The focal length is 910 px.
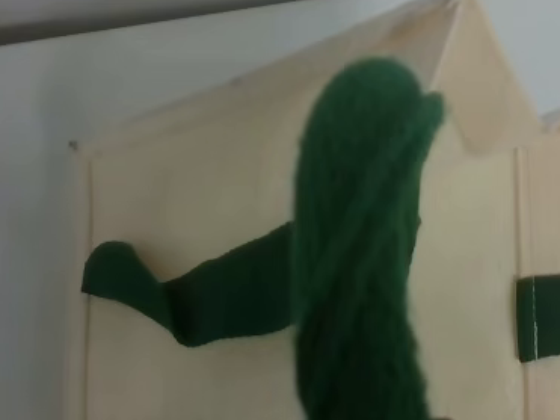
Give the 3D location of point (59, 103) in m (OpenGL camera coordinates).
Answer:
(-0.120, 0.058, -0.523)

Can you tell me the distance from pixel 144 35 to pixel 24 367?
0.198m

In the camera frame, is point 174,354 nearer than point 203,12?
Yes

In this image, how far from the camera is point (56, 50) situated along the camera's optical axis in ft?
1.745

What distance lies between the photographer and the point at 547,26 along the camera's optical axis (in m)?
0.573

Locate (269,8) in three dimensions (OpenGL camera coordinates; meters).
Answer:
(-0.006, 0.119, -0.555)

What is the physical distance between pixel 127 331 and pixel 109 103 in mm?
138

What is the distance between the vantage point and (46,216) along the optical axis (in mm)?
502

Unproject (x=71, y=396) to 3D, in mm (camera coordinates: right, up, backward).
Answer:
(-105, -94, -469)

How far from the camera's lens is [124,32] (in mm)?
540

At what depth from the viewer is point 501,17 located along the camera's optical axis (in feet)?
1.873

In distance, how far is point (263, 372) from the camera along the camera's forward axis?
0.425m

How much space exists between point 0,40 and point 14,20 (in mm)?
21

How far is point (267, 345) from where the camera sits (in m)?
0.426

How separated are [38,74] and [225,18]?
110mm

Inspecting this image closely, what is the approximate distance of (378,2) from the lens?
568 millimetres

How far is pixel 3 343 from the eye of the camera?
0.480 meters

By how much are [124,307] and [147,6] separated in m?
0.196

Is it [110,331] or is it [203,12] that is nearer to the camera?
[110,331]

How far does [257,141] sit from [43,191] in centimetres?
13.4
